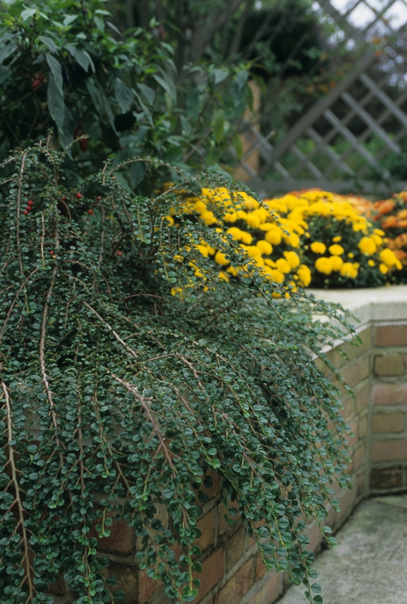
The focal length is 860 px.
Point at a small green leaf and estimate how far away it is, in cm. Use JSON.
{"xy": [56, 103], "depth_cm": 165.7}
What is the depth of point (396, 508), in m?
1.940
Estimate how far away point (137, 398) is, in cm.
118.2
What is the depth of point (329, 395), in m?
1.469
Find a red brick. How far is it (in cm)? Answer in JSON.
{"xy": [206, 530], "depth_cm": 131.3}
